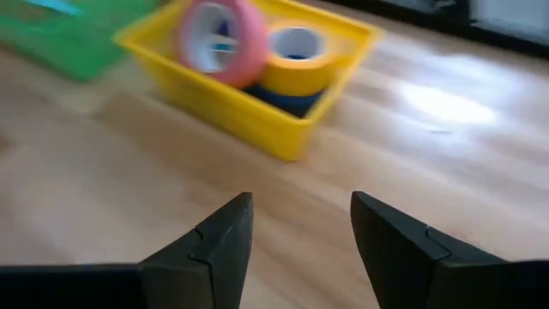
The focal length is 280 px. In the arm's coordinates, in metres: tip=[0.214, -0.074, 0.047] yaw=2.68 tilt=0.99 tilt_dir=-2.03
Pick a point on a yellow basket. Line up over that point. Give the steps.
Yellow basket: pixel (273, 130)
Spot straight below the gripper: (298, 255)
Error right in the image ~ -0.016 m
Error up in the image ~ 0.065 m
Image right, in the arm's axes = (cos(yaw), sin(yaw)) = (cos(2.68), sin(2.68)) = (-0.895, 0.445)
Image up, in the arm's axes = (-sin(yaw), cos(yaw)) = (-0.445, -0.895)
Move = error right * image right + error up * image up = -0.016 * (-0.895, 0.445) + 0.065 * (-0.445, -0.895) = (-0.015, -0.065) m
Goal = tip + move = (0.214, -0.074) + (-0.015, -0.065) = (0.199, -0.139) m
Length of the move = sqrt((-0.015)**2 + (-0.065)**2) = 0.067 m
Lined up before moving (within 0.02 m)? 0.067 >= 0.02, so no
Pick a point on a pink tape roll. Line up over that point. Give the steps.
Pink tape roll: pixel (208, 13)
Spot straight below the gripper: (298, 255)
Error right in the image ~ -0.057 m
Error up in the image ~ 0.129 m
Image right, in the arm's axes = (cos(yaw), sin(yaw)) = (cos(2.68), sin(2.68)) = (-0.895, 0.445)
Image up, in the arm's axes = (-sin(yaw), cos(yaw)) = (-0.445, -0.895)
Move = error right * image right + error up * image up = -0.057 * (-0.895, 0.445) + 0.129 * (-0.445, -0.895) = (-0.006, -0.141) m
Goal = tip + move = (0.214, -0.074) + (-0.006, -0.141) = (0.208, -0.215) m
Length of the move = sqrt((-0.006)**2 + (-0.141)**2) = 0.141 m
Lined up before moving (within 0.02 m)? 0.141 >= 0.02, so no
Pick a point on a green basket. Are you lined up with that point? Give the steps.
Green basket: pixel (63, 39)
Spot straight below the gripper: (298, 255)
Error right in the image ~ -0.177 m
Error up in the image ~ 0.145 m
Image right, in the arm's axes = (cos(yaw), sin(yaw)) = (cos(2.68), sin(2.68)) = (-0.895, 0.445)
Image up, in the arm's axes = (-sin(yaw), cos(yaw)) = (-0.445, -0.895)
Move = error right * image right + error up * image up = -0.177 * (-0.895, 0.445) + 0.145 * (-0.445, -0.895) = (0.094, -0.209) m
Goal = tip + move = (0.214, -0.074) + (0.094, -0.209) = (0.308, -0.283) m
Length of the move = sqrt(0.094**2 + (-0.209)**2) = 0.229 m
Lined up (within 0.02 m)? 0.229 >= 0.02, so no
